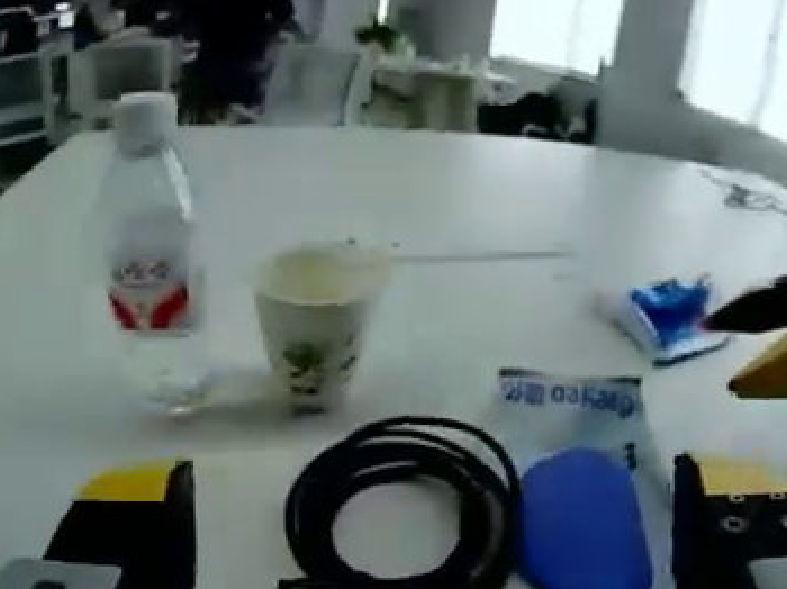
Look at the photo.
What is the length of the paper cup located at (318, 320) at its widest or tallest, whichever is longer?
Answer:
My estimate is 3.5 inches.
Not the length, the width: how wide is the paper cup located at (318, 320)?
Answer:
Maybe 2.5 inches.
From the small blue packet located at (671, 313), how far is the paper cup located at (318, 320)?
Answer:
Approximately 12.9 inches.
